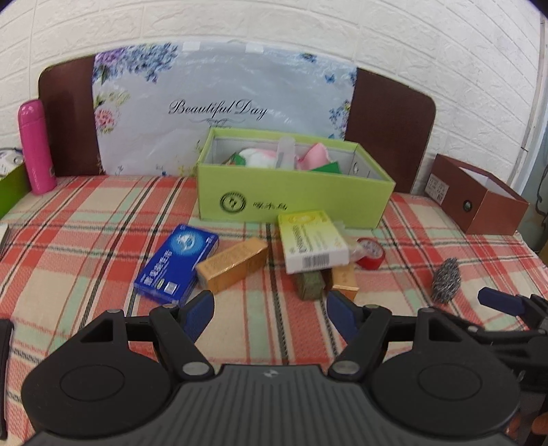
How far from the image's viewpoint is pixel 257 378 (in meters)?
0.06

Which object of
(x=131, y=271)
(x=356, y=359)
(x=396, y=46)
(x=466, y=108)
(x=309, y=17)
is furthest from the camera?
(x=466, y=108)

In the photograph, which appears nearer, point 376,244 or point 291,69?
point 376,244

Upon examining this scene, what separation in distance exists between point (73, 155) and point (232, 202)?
0.39 metres

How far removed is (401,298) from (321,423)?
0.971ft

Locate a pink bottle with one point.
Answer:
[34,148]

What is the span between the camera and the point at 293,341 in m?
0.23

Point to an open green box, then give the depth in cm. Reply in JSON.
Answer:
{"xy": [295, 196], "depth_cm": 33.9}

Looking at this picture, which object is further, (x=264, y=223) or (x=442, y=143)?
(x=442, y=143)

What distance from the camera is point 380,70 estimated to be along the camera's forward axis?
1.300 feet

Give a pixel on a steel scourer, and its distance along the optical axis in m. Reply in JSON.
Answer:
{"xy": [445, 280], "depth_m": 0.277}

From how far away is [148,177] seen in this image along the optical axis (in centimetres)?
44.5

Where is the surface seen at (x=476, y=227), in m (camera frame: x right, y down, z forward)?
(0.447, -0.009, 0.419)

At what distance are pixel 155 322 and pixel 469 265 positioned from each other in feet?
1.60

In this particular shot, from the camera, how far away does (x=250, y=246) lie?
0.918 ft

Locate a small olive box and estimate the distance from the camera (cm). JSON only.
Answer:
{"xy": [310, 283], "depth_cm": 25.9}

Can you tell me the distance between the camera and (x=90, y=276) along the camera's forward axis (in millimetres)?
244

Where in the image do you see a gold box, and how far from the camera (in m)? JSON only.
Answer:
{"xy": [233, 264], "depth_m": 0.257}

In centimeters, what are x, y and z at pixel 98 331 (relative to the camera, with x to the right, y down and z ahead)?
(-6.3, 3.7, 7.3)

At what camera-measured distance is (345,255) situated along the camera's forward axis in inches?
10.01

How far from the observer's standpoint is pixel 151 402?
0.04m

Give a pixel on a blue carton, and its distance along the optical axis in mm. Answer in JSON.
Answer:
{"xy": [178, 264], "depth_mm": 261}

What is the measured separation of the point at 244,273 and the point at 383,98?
416 millimetres
